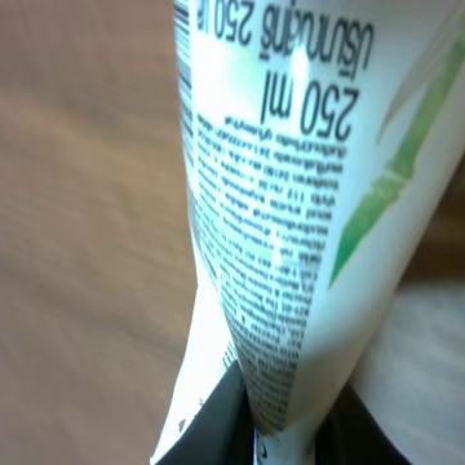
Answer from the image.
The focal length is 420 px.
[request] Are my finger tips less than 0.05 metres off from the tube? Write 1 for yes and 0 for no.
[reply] 0
